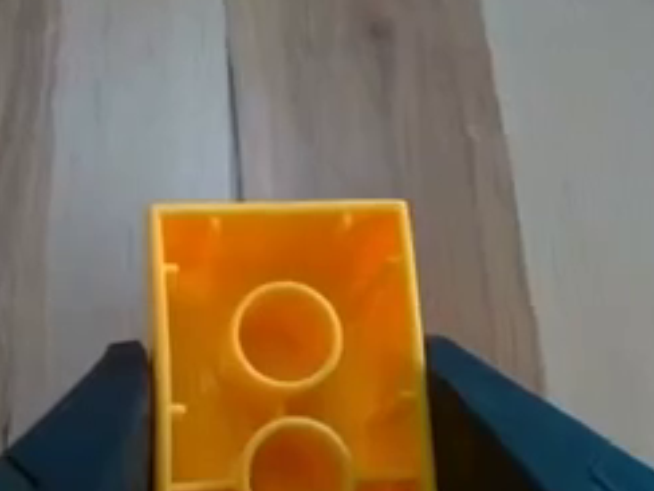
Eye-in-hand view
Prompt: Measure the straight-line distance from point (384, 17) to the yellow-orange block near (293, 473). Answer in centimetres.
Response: 8 cm

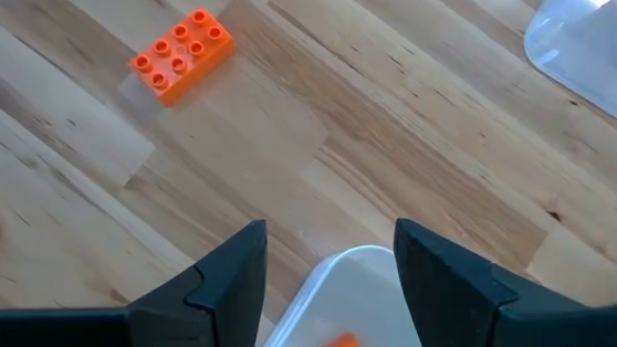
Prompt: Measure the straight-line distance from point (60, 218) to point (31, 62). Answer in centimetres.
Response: 11 cm

